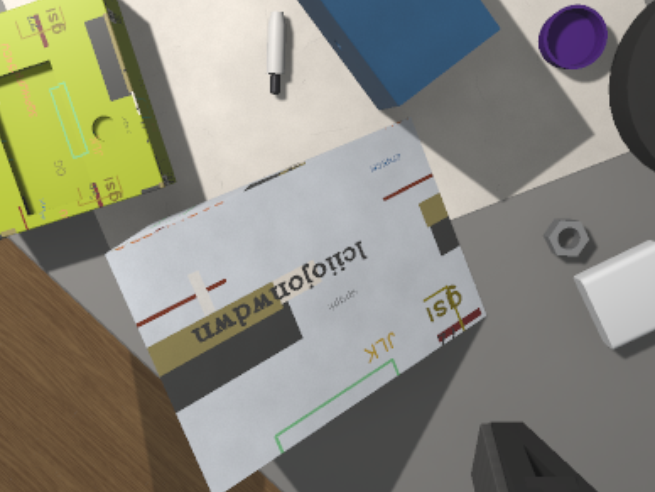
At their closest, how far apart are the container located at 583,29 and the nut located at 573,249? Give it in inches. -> 3.2
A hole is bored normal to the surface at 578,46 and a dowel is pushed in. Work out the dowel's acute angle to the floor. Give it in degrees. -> 90
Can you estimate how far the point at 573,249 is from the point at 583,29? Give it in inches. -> 4.7
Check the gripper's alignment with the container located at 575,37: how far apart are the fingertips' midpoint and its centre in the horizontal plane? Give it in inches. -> 6.9
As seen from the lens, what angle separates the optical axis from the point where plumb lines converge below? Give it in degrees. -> 9
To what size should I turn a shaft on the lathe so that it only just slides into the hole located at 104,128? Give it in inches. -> 0.5
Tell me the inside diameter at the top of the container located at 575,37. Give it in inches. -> 1.2
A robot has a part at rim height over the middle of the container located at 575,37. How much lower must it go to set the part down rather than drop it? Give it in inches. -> 0.4
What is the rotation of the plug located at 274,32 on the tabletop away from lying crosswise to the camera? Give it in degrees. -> 88
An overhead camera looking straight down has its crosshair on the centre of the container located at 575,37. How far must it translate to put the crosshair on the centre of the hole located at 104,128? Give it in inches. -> 9.8
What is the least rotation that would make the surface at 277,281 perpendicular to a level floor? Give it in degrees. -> 56
